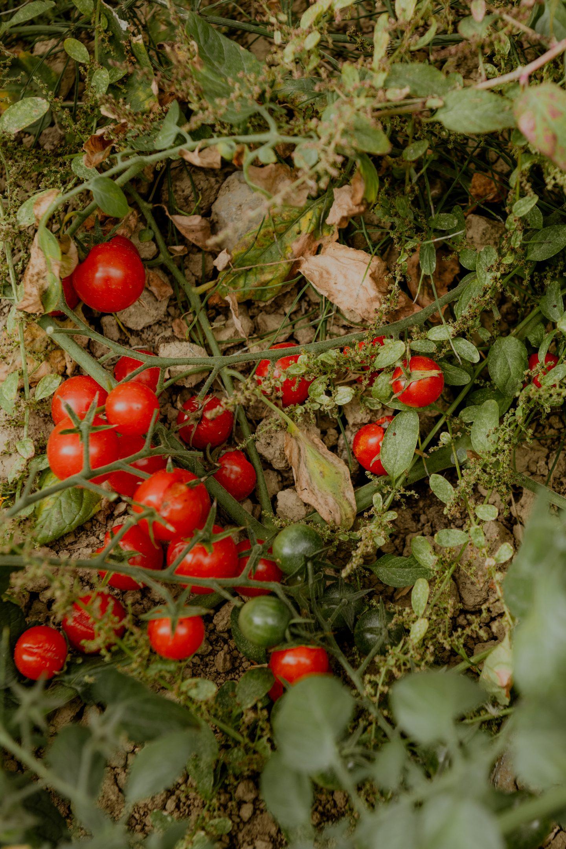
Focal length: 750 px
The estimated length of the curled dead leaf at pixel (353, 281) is 57 millimeters.
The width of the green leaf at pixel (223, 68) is 25 millimeters.
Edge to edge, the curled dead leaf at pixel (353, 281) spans 29 millimeters.
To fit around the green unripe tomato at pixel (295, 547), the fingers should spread 21 millimeters.
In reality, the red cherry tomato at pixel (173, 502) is 29 millimeters wide.
